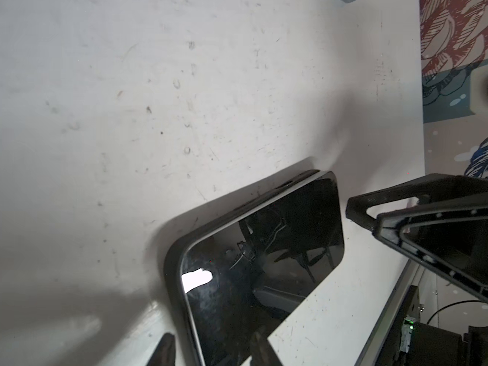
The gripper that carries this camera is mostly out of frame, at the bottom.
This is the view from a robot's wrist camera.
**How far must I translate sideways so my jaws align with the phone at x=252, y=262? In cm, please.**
2.3 to the right

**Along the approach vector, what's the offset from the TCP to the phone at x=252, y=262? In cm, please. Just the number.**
4.8

